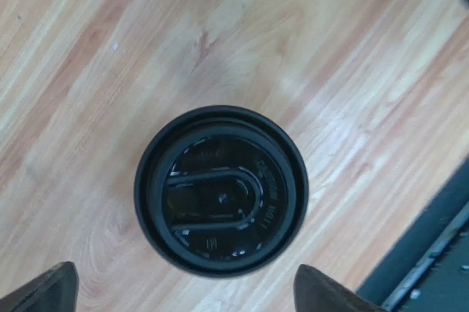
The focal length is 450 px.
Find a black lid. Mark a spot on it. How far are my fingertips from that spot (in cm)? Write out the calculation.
Where the fingertips would meet: at (185, 279), depth ≈ 14.9 cm
Black lid: at (223, 177), depth ≈ 21.9 cm
Forward = object depth - fingertip depth = 21.9 - 14.9 = 7.0 cm
Right of the fingertips ≈ 1.8 cm
Down from the fingertips ≈ -4.0 cm
Total distance = √(forward² + right² + down²) = √(7.0² + 1.8² + (-4.0)²) = 8.3 cm
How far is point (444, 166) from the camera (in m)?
0.337
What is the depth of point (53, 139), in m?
0.314
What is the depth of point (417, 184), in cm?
33.9
